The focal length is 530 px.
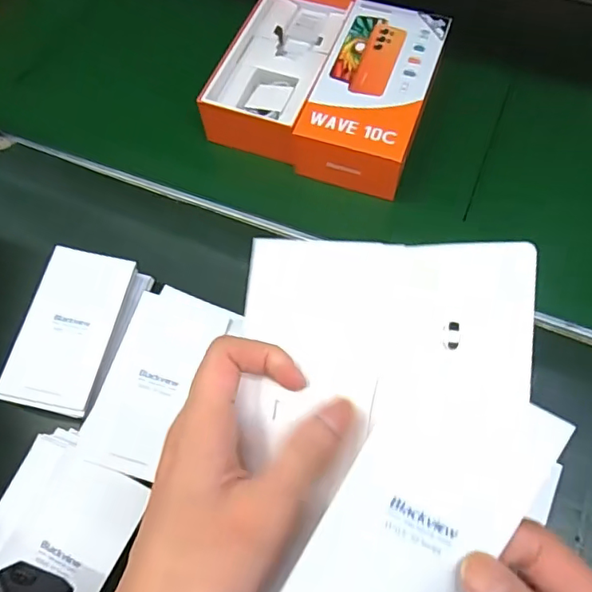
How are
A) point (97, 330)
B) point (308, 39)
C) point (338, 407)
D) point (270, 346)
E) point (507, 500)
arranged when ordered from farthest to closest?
point (308, 39)
point (97, 330)
point (270, 346)
point (338, 407)
point (507, 500)

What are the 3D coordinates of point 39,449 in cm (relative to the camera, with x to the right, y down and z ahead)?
(-17.0, 10.2, 35.3)

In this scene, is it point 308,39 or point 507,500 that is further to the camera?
point 308,39

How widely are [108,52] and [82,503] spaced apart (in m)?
0.45

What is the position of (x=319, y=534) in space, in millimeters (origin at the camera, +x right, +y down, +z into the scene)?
(9, 90, 202)

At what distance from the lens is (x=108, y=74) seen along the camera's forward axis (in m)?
0.55

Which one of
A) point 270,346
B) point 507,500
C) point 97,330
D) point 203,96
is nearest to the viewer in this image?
point 507,500

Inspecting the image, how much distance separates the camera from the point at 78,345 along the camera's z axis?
0.40 meters

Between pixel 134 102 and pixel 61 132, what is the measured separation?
0.08 meters

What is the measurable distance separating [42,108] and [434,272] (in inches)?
19.43

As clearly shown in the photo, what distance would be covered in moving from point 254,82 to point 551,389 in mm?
383

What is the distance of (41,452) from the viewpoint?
1.152ft

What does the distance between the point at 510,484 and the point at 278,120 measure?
38.1cm

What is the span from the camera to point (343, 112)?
458 millimetres

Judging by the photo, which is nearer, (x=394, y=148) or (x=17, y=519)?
(x=17, y=519)

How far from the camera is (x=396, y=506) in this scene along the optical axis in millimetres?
199

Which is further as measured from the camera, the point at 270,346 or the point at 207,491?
the point at 270,346

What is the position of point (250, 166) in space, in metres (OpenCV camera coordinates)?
(-0.046, -0.131, 0.528)

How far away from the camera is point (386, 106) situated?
0.46 meters

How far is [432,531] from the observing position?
19.9 centimetres

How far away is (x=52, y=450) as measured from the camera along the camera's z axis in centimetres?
35.2

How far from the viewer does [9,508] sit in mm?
341

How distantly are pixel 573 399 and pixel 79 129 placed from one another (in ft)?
1.74
